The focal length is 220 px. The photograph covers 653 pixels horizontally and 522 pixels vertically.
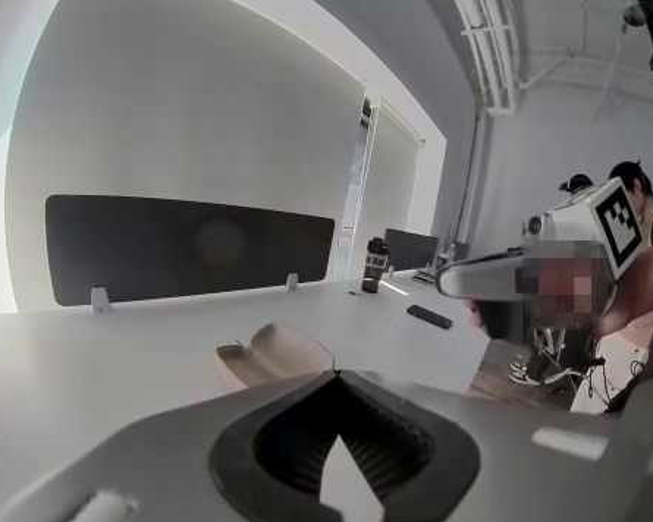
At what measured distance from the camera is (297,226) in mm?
696

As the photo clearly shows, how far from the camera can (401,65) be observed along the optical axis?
38.29 inches

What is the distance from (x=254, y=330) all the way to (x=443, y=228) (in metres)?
1.999

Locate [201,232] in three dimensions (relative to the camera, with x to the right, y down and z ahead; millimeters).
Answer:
(-303, -70, 505)

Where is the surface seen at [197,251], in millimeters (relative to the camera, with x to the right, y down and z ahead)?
(-317, -24, 509)

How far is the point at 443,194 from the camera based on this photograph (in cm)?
175.0

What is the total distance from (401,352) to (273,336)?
28.9 centimetres

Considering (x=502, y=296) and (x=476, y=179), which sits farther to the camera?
(x=476, y=179)

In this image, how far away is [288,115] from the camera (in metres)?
0.789

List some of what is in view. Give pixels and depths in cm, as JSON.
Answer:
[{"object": "case", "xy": [266, 352], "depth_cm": 37.5}]

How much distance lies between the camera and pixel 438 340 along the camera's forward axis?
54.6 centimetres

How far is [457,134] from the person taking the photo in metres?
1.799

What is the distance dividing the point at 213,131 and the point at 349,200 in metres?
0.788

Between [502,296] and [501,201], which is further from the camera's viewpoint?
[501,201]

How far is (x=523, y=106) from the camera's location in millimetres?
2106

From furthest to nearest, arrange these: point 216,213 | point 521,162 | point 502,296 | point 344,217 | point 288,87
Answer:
point 521,162, point 344,217, point 288,87, point 216,213, point 502,296

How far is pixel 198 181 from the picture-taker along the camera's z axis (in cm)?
63.4

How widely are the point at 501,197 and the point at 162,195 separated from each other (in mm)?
3487
